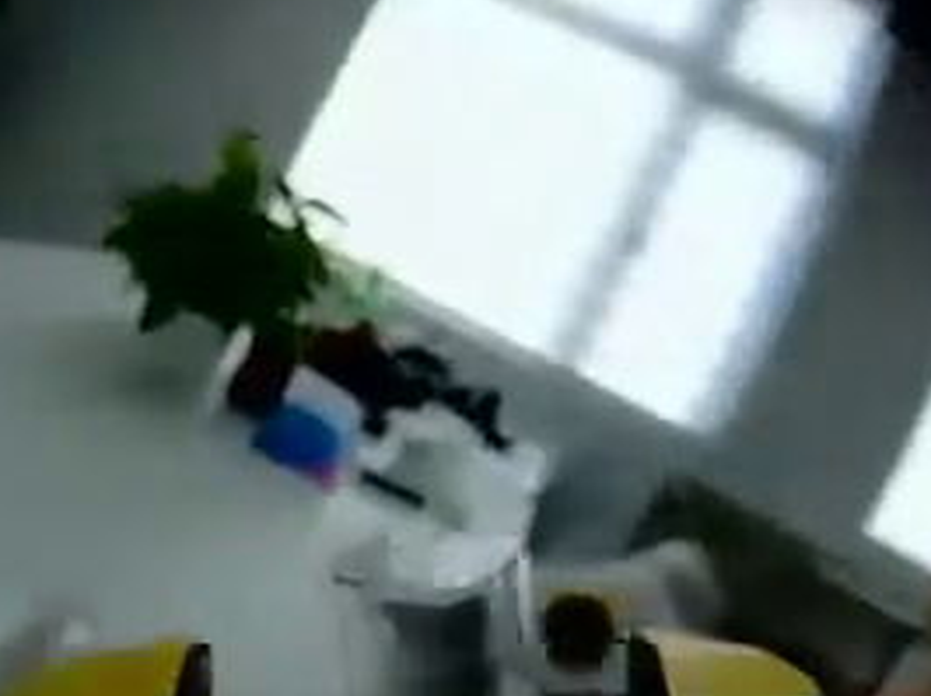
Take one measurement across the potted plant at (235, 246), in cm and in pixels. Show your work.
Actual size ≈ 33.6 cm
Endpoints: (124, 201), (325, 283)
Size in the image = √((325 - 124)² + (283 - 201)²) = 217 px
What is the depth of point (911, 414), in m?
2.066
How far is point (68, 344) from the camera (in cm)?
104.7
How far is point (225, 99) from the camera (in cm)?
248.5
